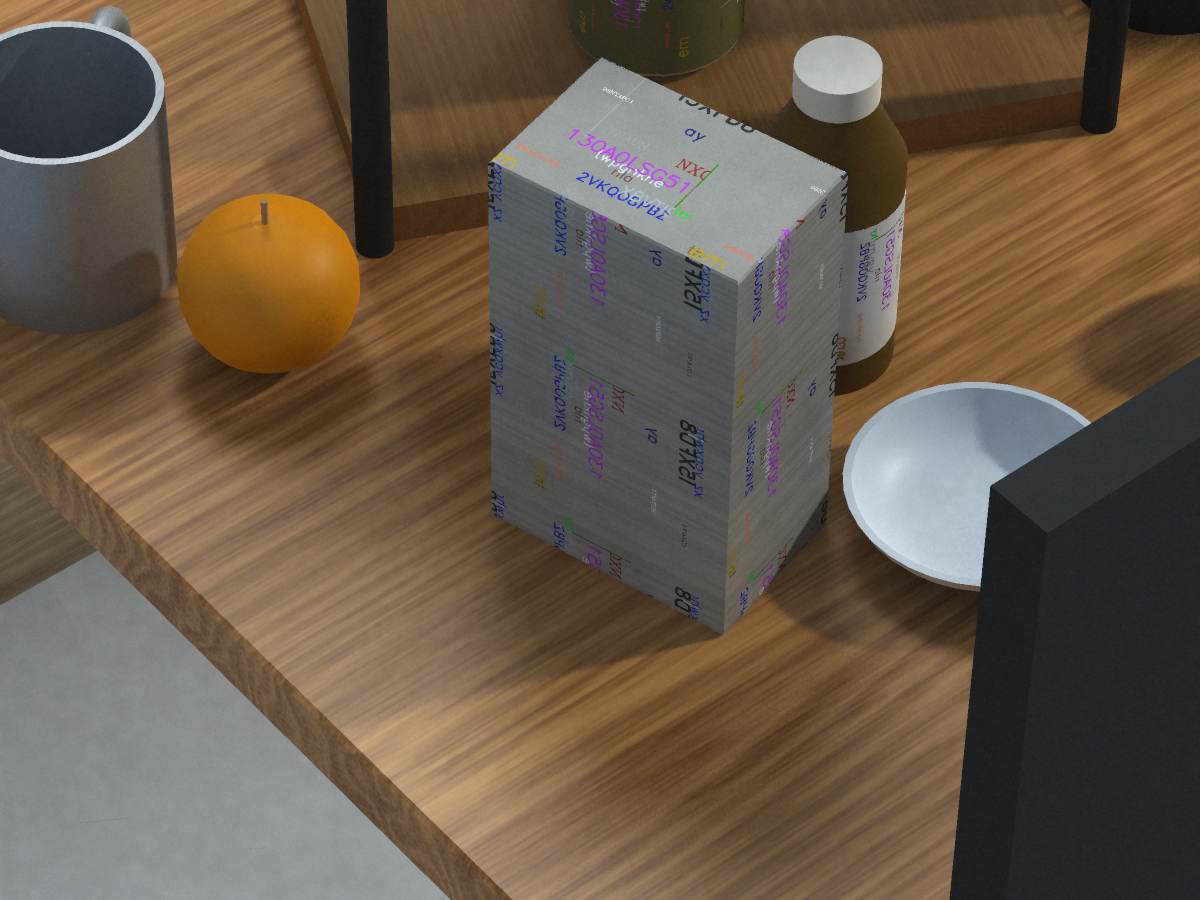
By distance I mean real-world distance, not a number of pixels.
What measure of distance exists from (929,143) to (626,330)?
27.4 centimetres

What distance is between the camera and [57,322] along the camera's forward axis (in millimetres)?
1693

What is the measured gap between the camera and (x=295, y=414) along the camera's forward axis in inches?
65.78

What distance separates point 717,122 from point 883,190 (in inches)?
4.10

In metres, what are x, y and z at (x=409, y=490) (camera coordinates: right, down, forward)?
(-0.066, 0.014, 1.646)

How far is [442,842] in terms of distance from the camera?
1.540 m

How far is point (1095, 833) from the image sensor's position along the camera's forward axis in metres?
1.247

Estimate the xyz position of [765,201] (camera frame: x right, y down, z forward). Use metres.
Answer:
(0.053, -0.079, 1.507)

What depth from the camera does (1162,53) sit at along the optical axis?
180.8cm

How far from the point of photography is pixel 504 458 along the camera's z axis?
1613 mm

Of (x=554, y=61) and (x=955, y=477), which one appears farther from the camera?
(x=554, y=61)

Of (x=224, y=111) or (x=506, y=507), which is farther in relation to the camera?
(x=224, y=111)

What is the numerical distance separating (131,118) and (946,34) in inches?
12.27

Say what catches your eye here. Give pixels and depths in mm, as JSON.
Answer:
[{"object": "box", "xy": [663, 341], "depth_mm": 1521}]

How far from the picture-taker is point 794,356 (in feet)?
5.072

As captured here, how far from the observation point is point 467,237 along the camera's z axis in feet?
5.690

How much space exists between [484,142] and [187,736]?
0.886 meters
